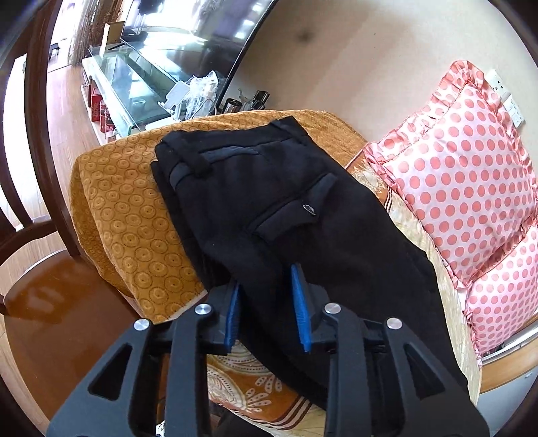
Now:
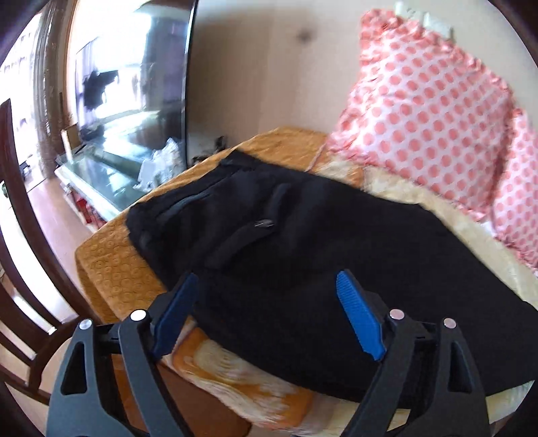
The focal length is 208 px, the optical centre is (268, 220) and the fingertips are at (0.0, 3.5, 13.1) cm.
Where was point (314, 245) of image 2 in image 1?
[342, 252]
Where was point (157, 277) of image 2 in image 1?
[173, 226]
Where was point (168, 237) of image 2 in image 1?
[207, 183]
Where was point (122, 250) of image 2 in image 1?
[137, 176]
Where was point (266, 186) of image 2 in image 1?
[314, 169]
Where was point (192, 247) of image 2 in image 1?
[233, 203]
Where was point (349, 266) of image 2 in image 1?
[358, 285]
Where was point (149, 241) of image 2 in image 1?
[183, 178]
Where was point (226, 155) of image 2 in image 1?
[278, 117]
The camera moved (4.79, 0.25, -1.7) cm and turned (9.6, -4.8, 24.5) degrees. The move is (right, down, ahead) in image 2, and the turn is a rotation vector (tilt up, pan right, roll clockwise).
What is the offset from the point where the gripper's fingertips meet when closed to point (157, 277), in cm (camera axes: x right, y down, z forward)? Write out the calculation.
Match in image 1: (173, 226)
Lens distortion: too large to triangulate
Depth ≈ 14.1 cm
Right of the camera ≈ -8.6 cm
Down from the camera ≈ 4.5 cm
From the fingertips = (right, down, depth) - fingertips = (-8.6, 4.5, 14.1) - (0.0, 3.5, 13.1) = (-8.6, 1.0, 1.0) cm
Between the fingers? no
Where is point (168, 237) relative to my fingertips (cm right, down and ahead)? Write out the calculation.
Match in image 1: (207, 183)
Lens distortion: too large to triangulate
Depth ≈ 14.6 cm
Right of the camera ≈ -7.6 cm
Down from the camera ≈ 1.3 cm
From the fingertips = (right, down, depth) - fingertips = (-7.6, 1.3, 14.6) - (0.0, 3.5, 13.1) = (-7.6, -2.2, 1.5) cm
Between the fingers? no
